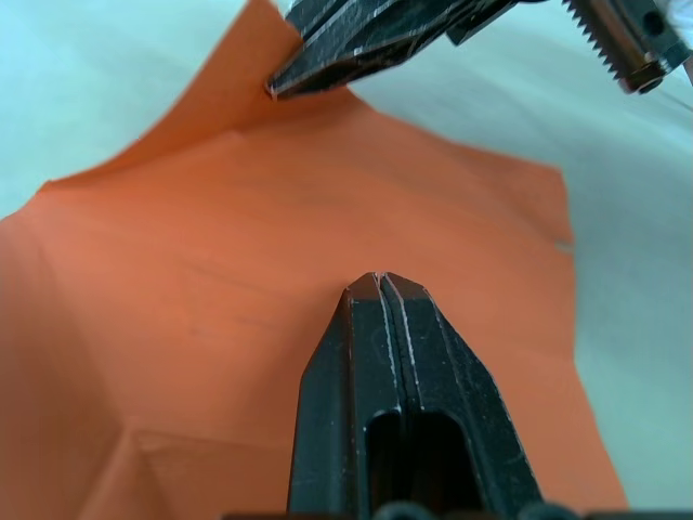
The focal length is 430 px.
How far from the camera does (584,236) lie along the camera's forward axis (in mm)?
156

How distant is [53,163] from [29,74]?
5.0cm

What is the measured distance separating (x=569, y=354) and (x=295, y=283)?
0.254 ft

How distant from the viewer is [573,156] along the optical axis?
0.639 feet

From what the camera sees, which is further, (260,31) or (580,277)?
(580,277)

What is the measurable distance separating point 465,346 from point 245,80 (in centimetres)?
8.6

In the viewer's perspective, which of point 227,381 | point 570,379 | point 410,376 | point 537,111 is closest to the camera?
point 410,376

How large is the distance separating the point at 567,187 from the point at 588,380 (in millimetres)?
93

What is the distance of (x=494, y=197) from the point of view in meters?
0.15

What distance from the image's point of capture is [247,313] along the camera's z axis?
9.3cm

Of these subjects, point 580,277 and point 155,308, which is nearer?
point 155,308

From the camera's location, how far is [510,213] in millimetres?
148

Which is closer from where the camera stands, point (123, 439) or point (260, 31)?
point (123, 439)

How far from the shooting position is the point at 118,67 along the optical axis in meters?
0.15

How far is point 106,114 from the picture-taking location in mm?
129

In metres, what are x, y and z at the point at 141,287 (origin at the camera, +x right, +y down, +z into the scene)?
(-0.044, 0.006, 0.090)

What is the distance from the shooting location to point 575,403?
10.5 cm

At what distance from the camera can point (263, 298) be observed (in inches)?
3.81

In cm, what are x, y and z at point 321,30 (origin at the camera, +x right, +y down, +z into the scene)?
(-0.6, -5.6, 10.3)

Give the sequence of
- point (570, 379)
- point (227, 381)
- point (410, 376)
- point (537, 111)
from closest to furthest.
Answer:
point (410, 376) < point (227, 381) < point (570, 379) < point (537, 111)

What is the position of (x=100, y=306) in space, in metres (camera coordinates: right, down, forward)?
(-0.050, 0.009, 0.085)

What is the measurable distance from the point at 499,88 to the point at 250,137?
14.7 centimetres
